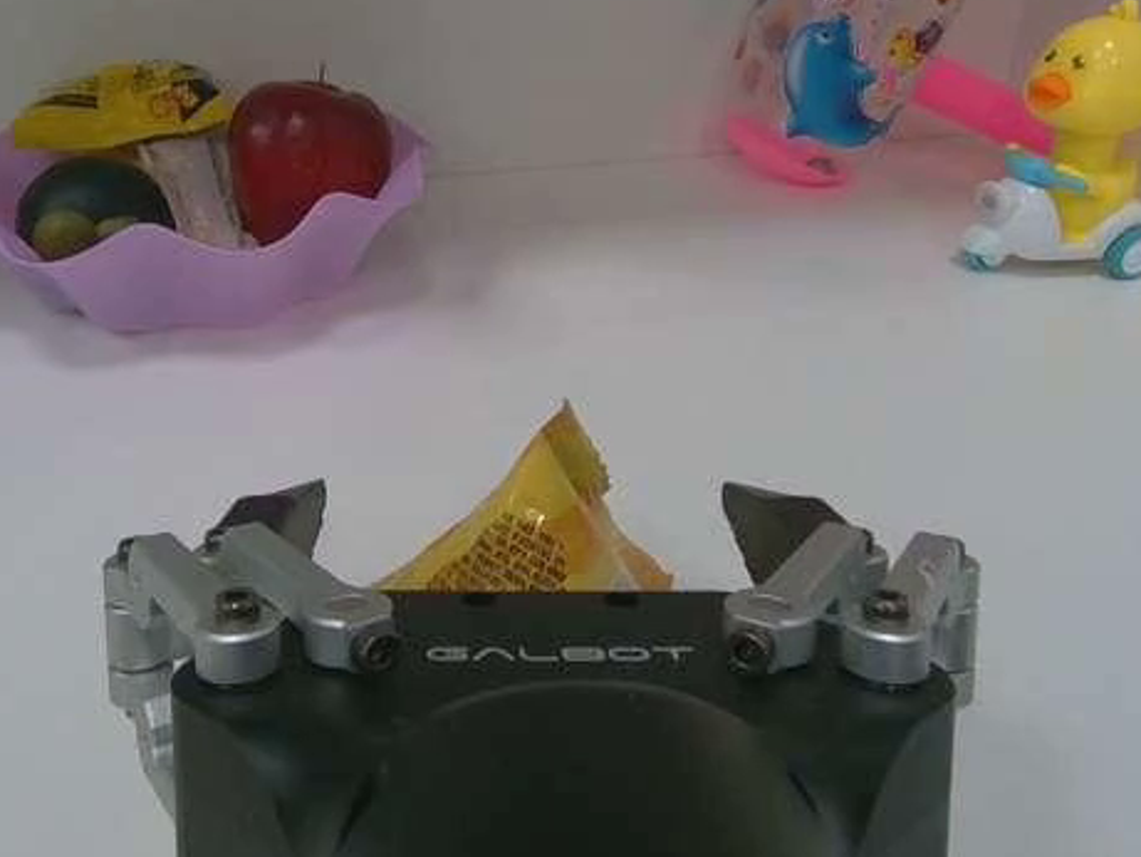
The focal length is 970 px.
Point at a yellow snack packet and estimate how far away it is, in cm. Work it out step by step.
Position in the image: (129, 102)
Opposite edges: (15, 122), (215, 88)
Span in pixels = √((215 − 15)² + (122 − 88)²) = 203 px
Physical span ≈ 8.6 cm
Depth = focal length × physical span / span in pixels = 970 × 8.6 / 203 = 41.1 cm
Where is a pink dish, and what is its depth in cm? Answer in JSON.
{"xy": [152, 278], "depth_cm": 35.8}
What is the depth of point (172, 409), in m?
0.348
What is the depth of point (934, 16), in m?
0.510
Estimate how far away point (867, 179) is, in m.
0.578
